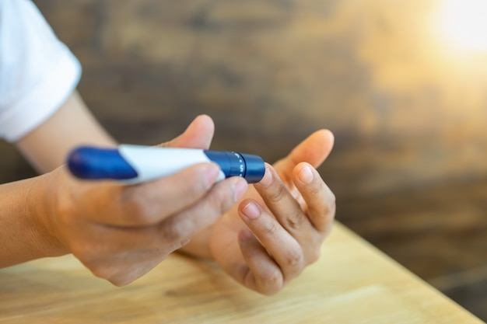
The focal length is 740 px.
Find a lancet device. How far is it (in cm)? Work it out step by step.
Location: (157, 162)
Edge pixels: (67, 162), (264, 165)
Apparent span = sqrt((264 - 67)^2 + (165 - 162)^2) = 197 px
Real span: about 10.0 cm
Depth = focal length * real span / apparent span = 740 * 10.0 / 197 = 37.6 cm
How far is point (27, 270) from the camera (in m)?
0.550
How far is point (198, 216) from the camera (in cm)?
39.6
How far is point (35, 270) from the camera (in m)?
0.552
